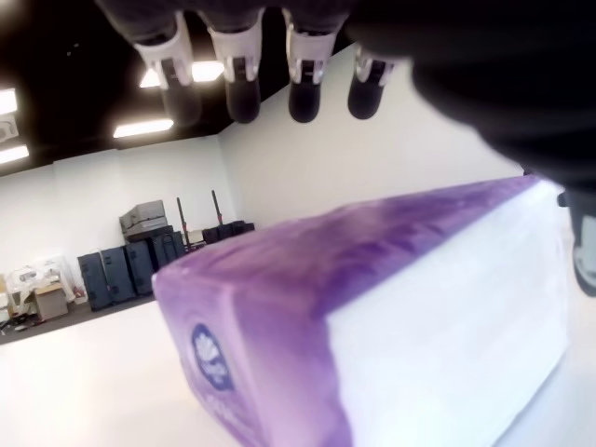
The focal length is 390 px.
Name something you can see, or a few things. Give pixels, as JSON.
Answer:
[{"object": "pack", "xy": [373, 308]}]

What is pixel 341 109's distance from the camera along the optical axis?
4.593 m
